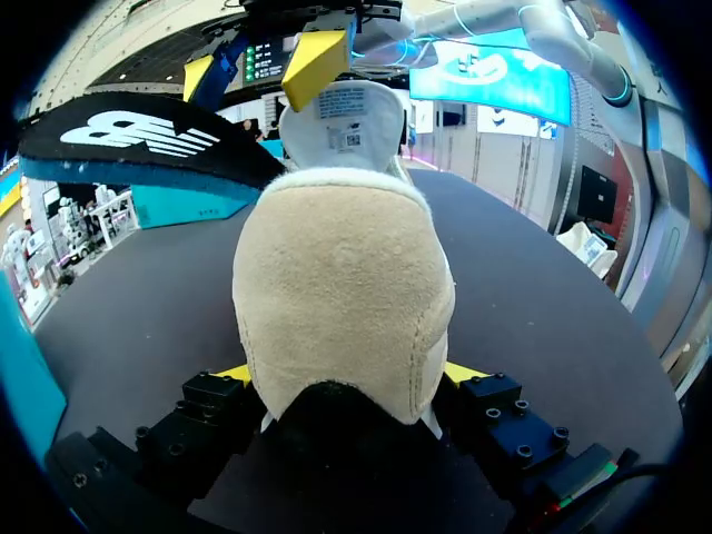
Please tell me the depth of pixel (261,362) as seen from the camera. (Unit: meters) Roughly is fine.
0.07 m

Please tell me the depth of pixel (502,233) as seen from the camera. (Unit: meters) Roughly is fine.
0.34 m

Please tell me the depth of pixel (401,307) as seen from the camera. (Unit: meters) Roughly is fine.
0.06 m

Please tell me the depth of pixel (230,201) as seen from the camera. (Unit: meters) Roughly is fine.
0.40 m

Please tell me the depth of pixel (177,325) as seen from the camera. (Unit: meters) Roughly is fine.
0.16 m

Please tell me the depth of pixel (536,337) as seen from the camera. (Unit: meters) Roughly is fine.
0.15 m

